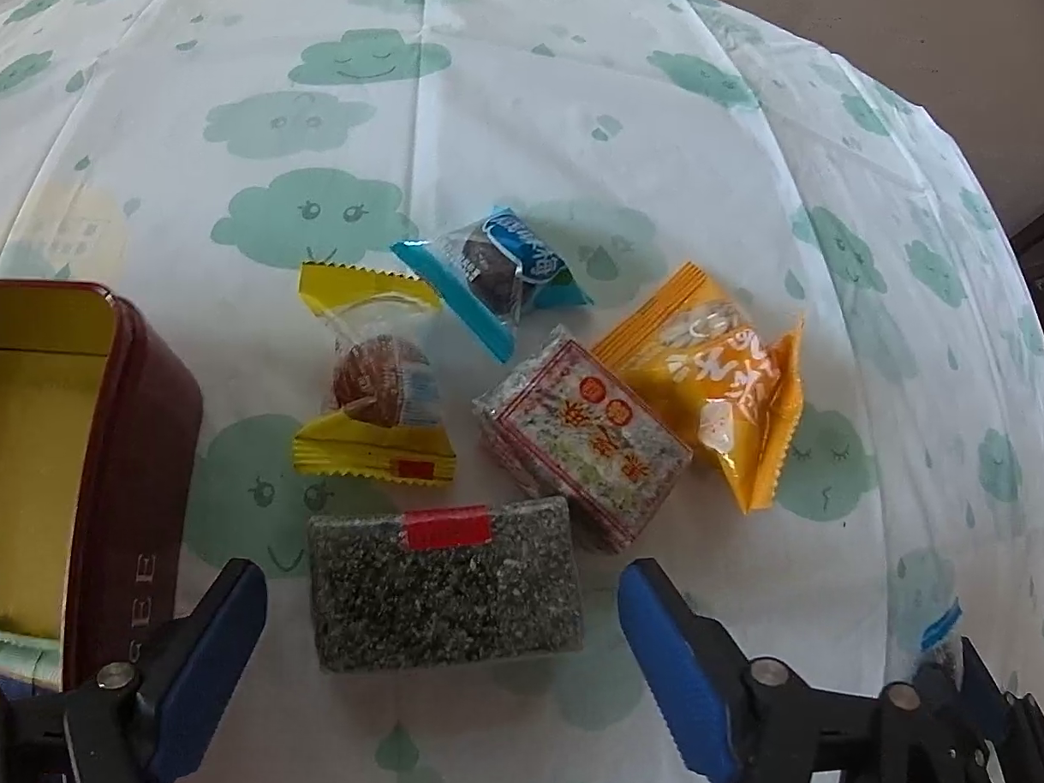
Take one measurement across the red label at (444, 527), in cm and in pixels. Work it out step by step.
Actual span ~ 1.8 cm
Edges: (405, 531), (490, 524)
Span in the image = sqrt((490 - 405)**2 + (531 - 524)**2) = 85 px
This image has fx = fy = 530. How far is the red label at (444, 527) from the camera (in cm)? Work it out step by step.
Distance = focal length * actual span / span in the image = 530 * 1.8 / 85 = 11.2 cm
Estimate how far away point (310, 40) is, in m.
0.19
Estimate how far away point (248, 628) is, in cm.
9.7
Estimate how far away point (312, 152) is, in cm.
17.0
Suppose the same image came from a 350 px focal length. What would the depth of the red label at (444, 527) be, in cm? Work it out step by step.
Distance = focal length * actual span / span in the image = 350 * 1.8 / 85 = 7.4 cm
